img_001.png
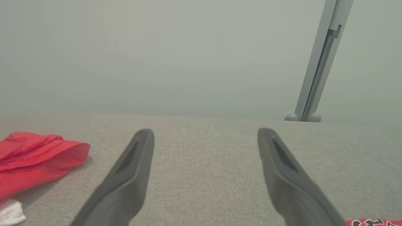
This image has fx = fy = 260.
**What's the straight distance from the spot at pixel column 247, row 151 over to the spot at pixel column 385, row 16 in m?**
0.591 meters.

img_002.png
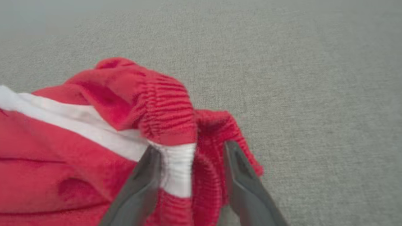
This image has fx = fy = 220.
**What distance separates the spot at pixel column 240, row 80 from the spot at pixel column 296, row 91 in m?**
0.037 meters.

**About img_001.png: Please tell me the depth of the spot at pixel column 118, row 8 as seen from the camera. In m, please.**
0.618 meters.

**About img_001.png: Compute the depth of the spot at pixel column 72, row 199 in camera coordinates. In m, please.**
0.273 meters.

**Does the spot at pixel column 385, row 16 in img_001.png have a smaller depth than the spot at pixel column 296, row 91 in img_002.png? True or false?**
False.

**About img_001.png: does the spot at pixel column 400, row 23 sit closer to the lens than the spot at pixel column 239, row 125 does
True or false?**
False.

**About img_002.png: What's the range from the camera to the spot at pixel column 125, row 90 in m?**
0.091 meters.

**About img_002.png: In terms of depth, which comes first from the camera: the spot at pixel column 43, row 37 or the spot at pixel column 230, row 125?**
The spot at pixel column 230, row 125.

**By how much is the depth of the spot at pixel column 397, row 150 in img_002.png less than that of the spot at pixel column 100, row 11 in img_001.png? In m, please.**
0.504 meters.

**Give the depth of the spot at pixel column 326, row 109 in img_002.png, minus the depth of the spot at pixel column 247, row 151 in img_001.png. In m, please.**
-0.234 meters.

